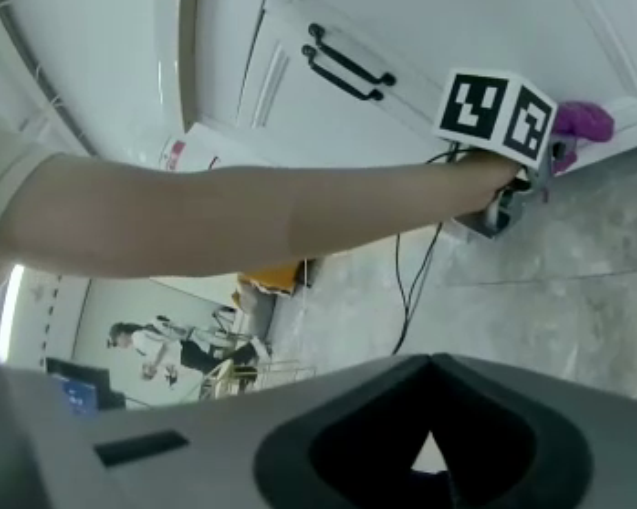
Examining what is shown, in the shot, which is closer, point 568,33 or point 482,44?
point 568,33

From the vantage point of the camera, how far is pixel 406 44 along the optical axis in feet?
0.822

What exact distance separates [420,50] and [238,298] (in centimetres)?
360.3

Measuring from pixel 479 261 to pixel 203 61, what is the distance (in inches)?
29.33

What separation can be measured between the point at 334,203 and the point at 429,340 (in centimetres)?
70.9

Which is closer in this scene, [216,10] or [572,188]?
[216,10]

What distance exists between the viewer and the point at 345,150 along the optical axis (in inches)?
19.83

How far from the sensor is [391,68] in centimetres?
28.9

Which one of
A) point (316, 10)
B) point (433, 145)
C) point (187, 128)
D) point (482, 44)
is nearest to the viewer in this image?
point (482, 44)

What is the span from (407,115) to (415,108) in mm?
20

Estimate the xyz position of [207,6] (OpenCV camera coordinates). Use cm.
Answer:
(-17.0, -29.9, 28.9)

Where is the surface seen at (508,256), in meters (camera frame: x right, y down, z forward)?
(0.448, 0.015, 0.559)

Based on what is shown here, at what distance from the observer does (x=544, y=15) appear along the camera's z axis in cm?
14.1

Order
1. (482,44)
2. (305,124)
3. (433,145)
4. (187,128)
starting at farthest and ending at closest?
(187,128)
(305,124)
(433,145)
(482,44)

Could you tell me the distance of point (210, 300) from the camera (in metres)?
4.154

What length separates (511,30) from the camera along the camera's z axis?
174 millimetres

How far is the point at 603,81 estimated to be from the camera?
0.157m

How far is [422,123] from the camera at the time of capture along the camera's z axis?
359 millimetres

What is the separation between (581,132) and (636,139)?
120 millimetres

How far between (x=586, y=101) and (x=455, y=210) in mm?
237

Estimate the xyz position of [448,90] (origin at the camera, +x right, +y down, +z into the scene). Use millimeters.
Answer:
(102, -142, 193)

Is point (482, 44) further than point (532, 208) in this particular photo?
No

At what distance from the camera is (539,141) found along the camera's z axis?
167 millimetres
